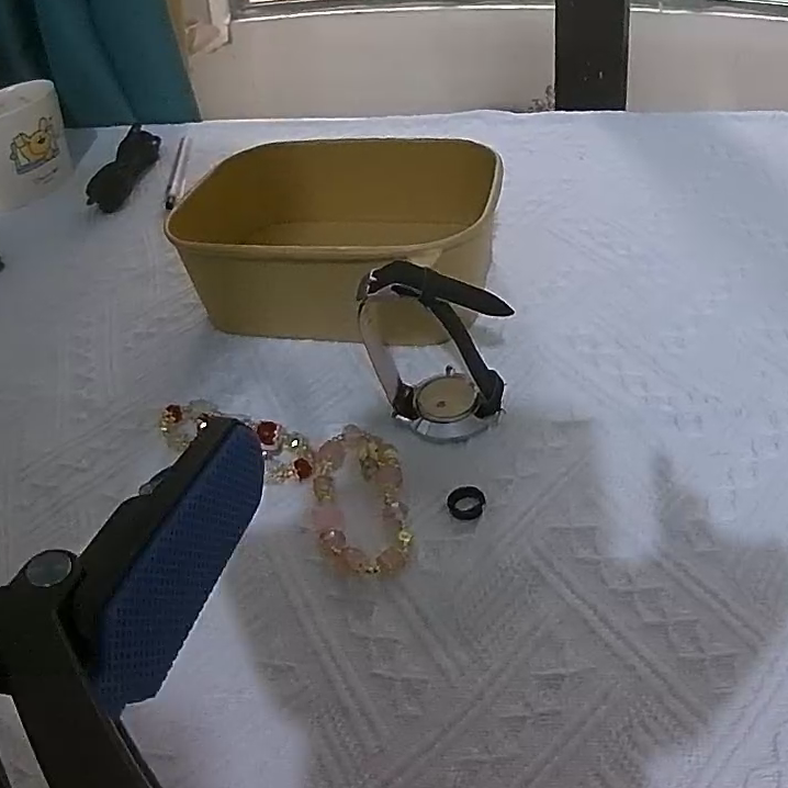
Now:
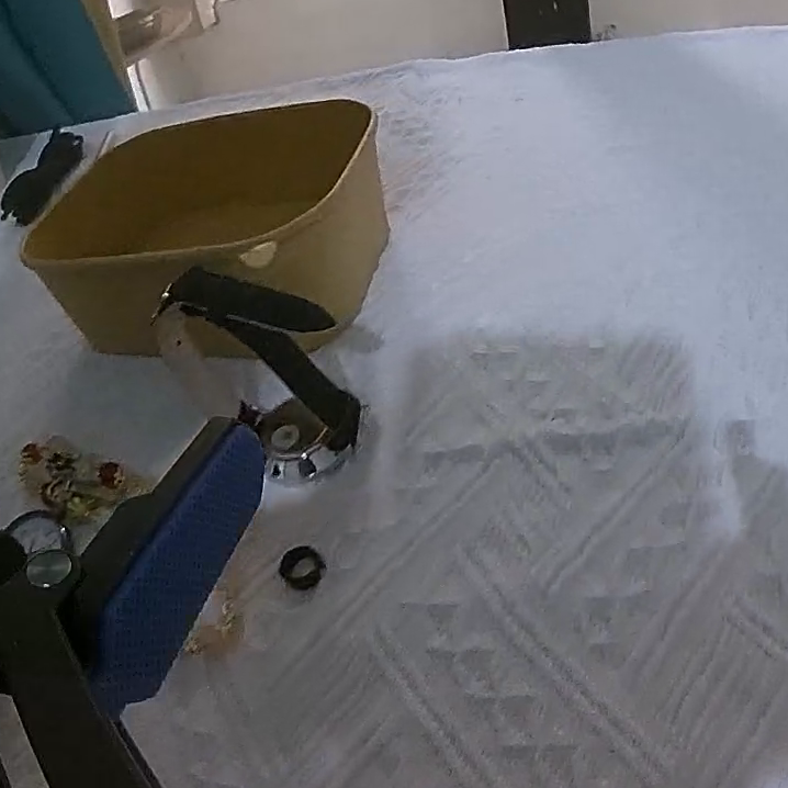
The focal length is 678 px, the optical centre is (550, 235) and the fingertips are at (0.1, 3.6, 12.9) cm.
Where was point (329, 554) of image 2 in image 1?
[488, 493]
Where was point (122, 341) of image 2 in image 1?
[251, 323]
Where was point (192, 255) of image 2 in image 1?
[344, 252]
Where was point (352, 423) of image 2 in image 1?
[498, 395]
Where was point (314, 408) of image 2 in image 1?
[477, 380]
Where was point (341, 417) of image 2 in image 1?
[492, 390]
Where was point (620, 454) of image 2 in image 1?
[705, 428]
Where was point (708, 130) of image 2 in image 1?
[743, 198]
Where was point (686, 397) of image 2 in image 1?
[748, 391]
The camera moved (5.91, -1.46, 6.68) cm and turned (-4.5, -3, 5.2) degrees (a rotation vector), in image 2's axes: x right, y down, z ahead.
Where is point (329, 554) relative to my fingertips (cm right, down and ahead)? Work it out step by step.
Same point in image 1: (488, 493)
Lens distortion: too large to triangulate
Depth by eye ≈ 16.9 cm
Right of the camera ≈ -6.2 cm
Down from the camera ≈ 9.0 cm
Offset = (right, down, depth) - fingertips = (-6.2, 9.0, 16.9) - (0.1, 3.6, 12.9) = (-6.3, 5.4, 4.0) cm
Between the fingers? no
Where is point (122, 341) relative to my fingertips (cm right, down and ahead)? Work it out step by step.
Same point in image 1: (251, 323)
Lens distortion: too large to triangulate
Depth by eye ≈ 24.0 cm
Right of the camera ≈ -17.9 cm
Down from the camera ≈ 4.5 cm
Offset = (right, down, depth) - fingertips = (-17.9, 4.5, 24.0) - (0.1, 3.6, 12.9) = (-18.0, 0.9, 11.1) cm
Between the fingers? no
